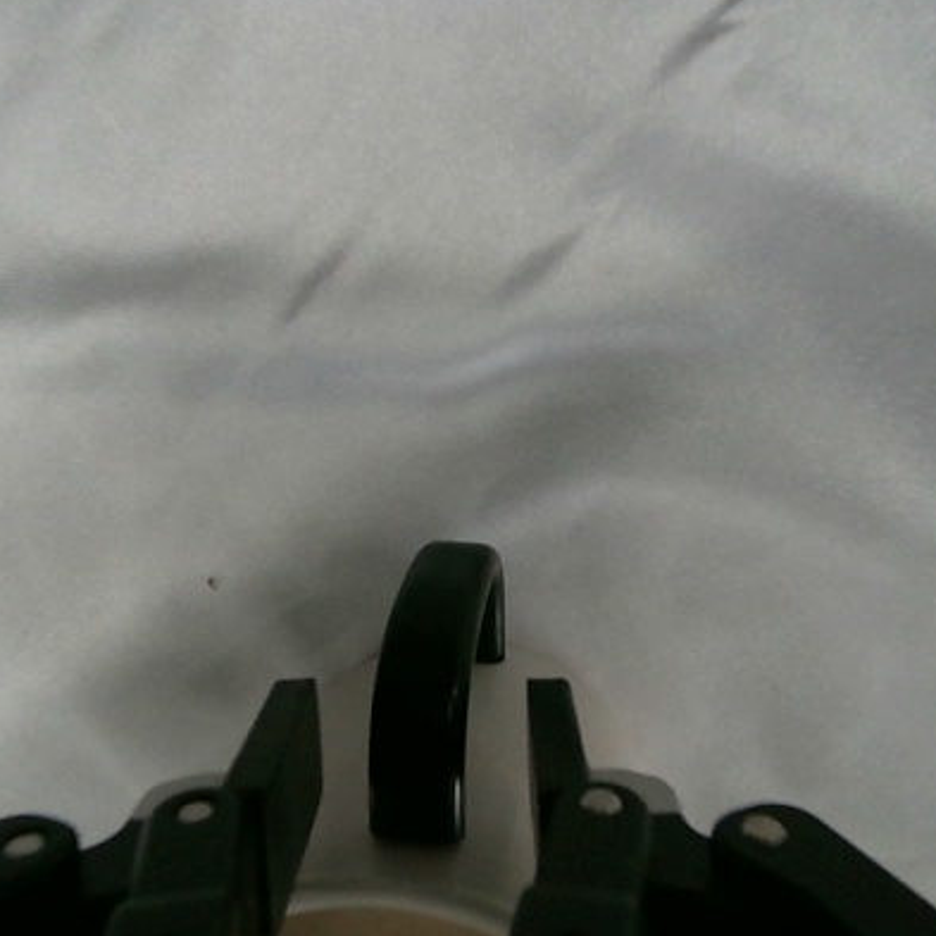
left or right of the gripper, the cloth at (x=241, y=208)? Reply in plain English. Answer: My answer: left.
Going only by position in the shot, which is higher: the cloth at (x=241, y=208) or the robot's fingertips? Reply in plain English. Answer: In the shot, the cloth at (x=241, y=208) appears higher than the robot's fingertips.
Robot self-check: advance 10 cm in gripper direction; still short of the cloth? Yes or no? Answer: No
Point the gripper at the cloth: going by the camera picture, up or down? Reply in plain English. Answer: Up, as the camera sees it.
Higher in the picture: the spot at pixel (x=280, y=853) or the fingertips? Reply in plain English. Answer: The fingertips are higher in the picture.
